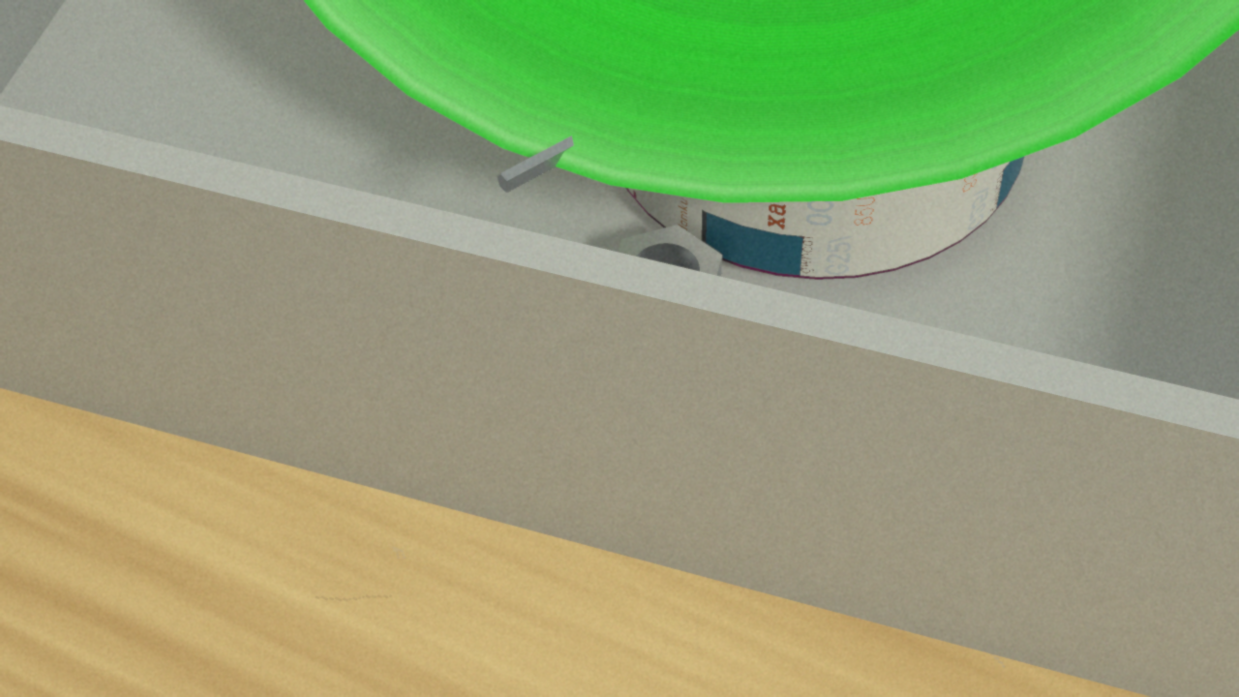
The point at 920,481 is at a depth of 12.4 inches.
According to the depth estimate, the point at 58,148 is 12.6 inches from the camera.
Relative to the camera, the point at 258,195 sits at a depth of 12.4 inches.
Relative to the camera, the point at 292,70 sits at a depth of 17.0 inches.
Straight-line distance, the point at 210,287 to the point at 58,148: 1.3 inches.
